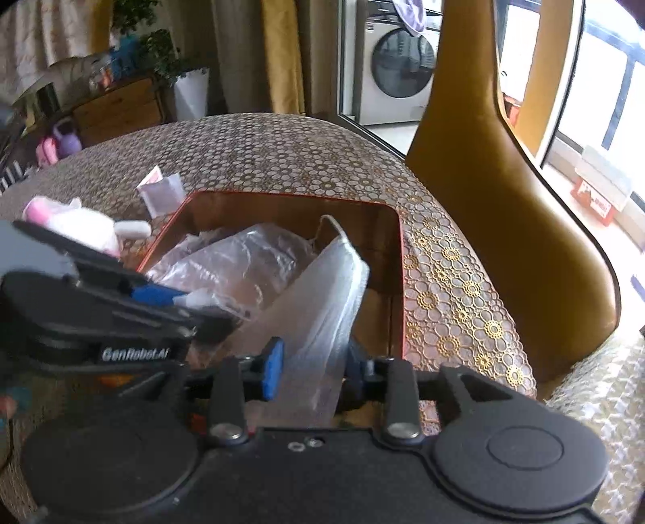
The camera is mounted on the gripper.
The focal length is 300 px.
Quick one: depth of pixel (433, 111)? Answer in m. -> Depth: 0.555 m.
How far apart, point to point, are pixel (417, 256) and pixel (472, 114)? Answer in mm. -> Roughly 415 mm in a straight line.
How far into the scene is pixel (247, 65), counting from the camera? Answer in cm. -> I'd say 126.6 cm.
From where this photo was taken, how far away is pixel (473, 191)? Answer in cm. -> 50.6 cm.
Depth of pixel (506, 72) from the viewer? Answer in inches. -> I'd say 61.5 in.
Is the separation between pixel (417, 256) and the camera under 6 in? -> no
